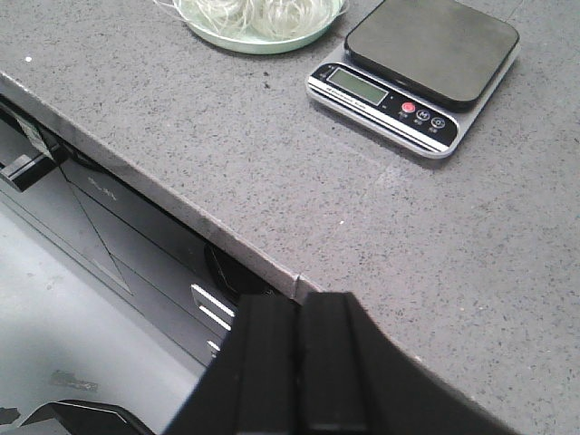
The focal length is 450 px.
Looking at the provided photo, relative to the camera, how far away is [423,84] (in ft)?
1.305

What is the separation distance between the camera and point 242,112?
412 millimetres

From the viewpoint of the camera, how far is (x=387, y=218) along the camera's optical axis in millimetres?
358

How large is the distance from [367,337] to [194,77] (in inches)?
15.40

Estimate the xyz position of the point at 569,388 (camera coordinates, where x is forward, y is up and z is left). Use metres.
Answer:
(0.294, -0.119, -0.185)

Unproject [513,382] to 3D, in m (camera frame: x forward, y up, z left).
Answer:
(0.293, -0.115, -0.147)

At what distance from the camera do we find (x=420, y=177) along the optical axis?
0.383 metres

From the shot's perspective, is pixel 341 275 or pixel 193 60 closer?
pixel 341 275

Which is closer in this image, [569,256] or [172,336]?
[569,256]

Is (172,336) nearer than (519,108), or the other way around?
(519,108)

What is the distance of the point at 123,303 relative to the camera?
1178mm

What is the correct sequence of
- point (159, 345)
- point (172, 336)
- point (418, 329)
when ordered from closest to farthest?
point (418, 329) → point (172, 336) → point (159, 345)

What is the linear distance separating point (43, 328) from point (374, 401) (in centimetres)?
126.7

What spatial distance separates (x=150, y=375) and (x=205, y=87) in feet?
2.890

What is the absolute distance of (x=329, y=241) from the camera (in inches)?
13.48

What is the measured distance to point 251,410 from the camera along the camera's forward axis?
7.1 centimetres

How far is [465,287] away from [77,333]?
3.522ft

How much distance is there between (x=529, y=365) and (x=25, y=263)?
1279 mm

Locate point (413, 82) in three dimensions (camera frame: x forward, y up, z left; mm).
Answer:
(401, 111, -113)

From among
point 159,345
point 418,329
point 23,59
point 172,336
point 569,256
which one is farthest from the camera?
point 159,345

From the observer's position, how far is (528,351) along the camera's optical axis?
306 millimetres

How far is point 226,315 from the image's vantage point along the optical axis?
58.7 centimetres

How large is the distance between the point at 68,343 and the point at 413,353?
106.2 cm
